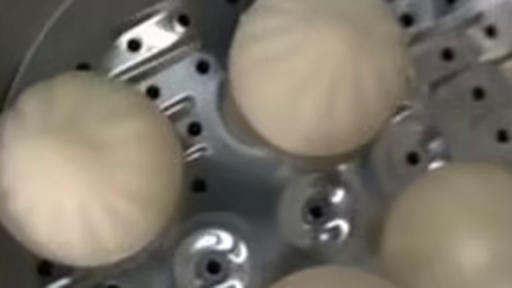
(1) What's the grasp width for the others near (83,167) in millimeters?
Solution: The others near (83,167): about 71 mm.
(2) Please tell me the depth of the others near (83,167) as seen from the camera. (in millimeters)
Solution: 237 mm or so.
